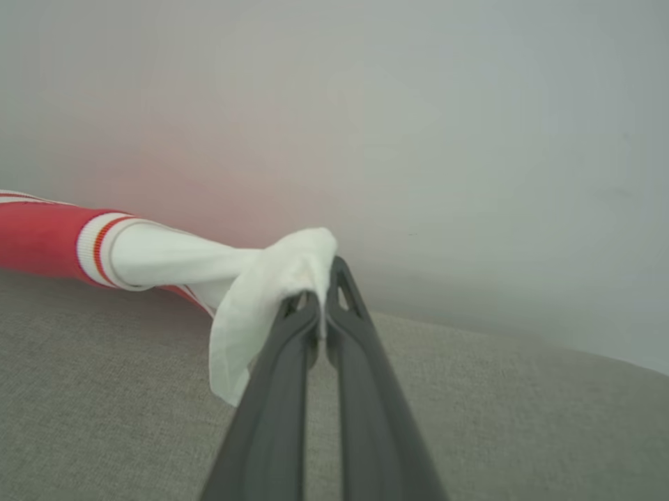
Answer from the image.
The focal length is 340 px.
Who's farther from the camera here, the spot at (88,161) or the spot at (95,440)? the spot at (88,161)
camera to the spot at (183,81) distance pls around 297 mm
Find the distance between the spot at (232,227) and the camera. around 408 mm
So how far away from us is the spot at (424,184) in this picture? around 346 mm
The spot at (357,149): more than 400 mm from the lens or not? no
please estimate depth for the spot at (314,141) around 326 mm
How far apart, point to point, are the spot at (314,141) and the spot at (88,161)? around 260 mm
